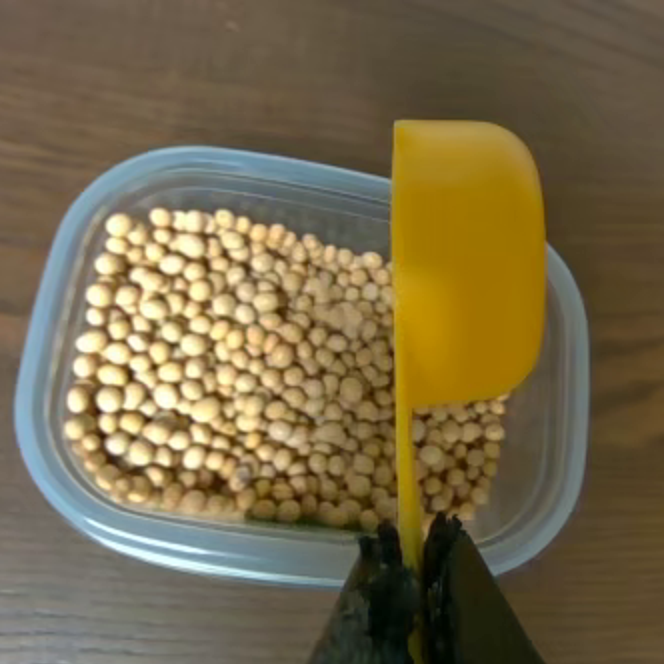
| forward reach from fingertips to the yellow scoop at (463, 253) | 40 millimetres |
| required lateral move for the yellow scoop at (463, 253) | Right |
